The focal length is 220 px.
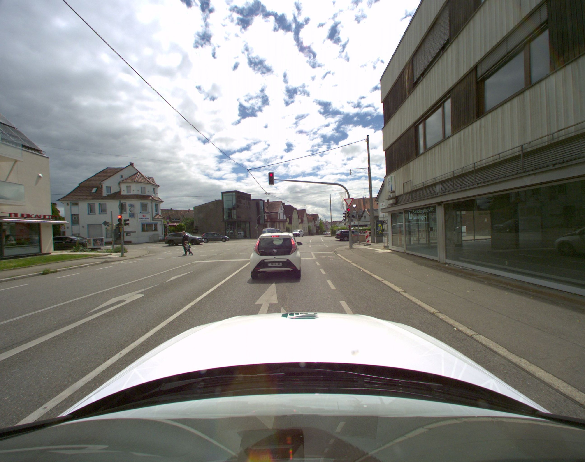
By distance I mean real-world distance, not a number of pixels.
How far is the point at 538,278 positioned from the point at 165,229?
45.2m

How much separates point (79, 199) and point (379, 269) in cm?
4752

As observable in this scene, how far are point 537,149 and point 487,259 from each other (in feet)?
14.0

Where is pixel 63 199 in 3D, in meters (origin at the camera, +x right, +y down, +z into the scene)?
(-37.61, -4.86, 35.24)

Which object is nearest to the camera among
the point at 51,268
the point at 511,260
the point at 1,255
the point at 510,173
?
the point at 510,173

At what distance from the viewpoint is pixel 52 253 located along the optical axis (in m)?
16.8

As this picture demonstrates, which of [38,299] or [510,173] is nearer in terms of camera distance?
[510,173]

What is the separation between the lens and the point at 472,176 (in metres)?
6.62

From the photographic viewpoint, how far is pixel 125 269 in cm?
1066

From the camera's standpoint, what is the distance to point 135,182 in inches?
1445

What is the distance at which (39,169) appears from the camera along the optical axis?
16118 millimetres

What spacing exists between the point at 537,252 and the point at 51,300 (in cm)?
1607

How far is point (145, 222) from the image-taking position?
37.5 metres

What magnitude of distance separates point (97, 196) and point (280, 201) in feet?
139

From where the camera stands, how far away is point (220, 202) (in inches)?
1860

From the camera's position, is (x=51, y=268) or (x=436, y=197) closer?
(x=436, y=197)

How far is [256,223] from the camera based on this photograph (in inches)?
2077

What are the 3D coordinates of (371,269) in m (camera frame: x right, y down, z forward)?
(2.79, 1.48, 8.19)

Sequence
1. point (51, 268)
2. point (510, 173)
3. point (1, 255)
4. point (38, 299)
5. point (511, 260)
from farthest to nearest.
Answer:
point (1, 255) → point (51, 268) → point (511, 260) → point (38, 299) → point (510, 173)

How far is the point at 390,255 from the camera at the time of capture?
11.4 meters

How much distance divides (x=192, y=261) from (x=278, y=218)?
5291cm

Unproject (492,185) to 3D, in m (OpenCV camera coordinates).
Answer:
(5.11, -1.13, 5.72)

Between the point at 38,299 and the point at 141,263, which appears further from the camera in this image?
the point at 141,263
